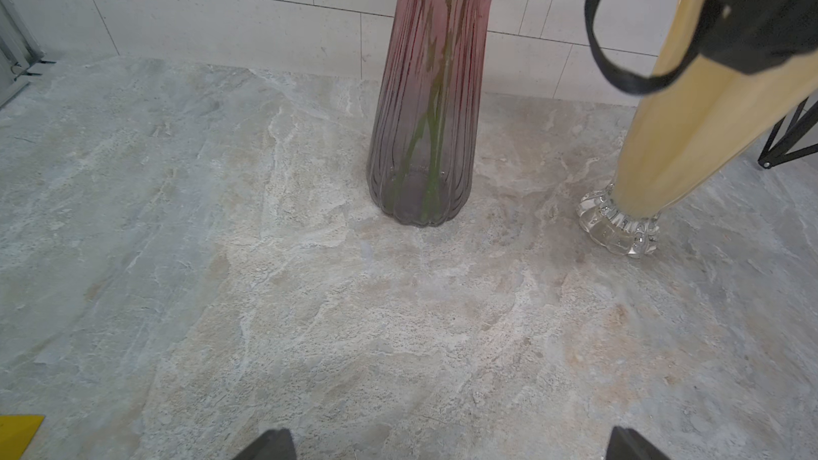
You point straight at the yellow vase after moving nineteen centimetres to the right and five centimetres up.
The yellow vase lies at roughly twenty-six centimetres from the camera.
